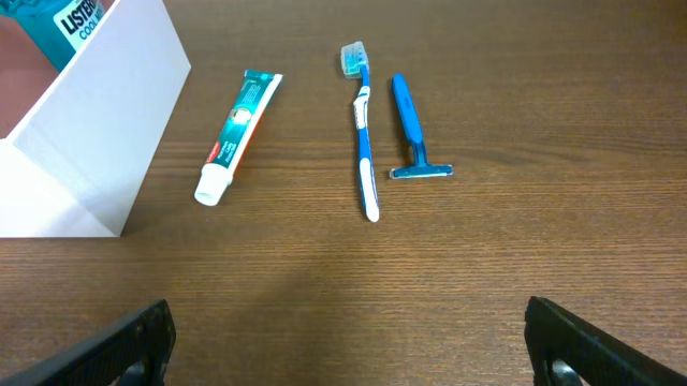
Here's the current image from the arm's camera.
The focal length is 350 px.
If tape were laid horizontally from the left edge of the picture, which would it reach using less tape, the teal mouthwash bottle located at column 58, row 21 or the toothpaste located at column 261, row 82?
the teal mouthwash bottle
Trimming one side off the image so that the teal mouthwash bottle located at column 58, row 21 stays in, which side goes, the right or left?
right
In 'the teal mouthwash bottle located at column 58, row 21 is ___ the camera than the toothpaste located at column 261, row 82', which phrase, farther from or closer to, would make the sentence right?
closer to
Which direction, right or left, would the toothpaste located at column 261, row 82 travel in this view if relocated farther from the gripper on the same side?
left
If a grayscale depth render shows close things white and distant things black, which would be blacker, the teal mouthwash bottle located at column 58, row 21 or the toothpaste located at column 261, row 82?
the toothpaste
